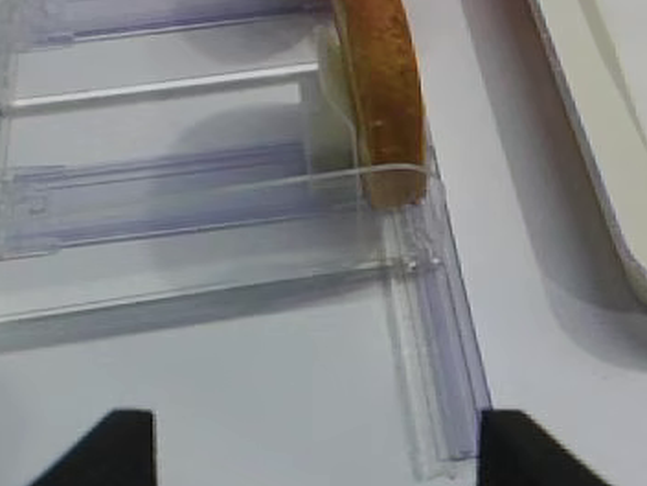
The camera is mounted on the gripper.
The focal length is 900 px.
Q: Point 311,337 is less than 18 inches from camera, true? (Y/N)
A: Y
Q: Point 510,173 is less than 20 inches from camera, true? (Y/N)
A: Y
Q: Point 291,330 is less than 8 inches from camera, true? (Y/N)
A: N
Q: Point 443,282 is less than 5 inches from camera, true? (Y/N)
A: N
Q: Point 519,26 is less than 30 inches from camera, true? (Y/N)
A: Y
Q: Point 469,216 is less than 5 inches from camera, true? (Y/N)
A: N
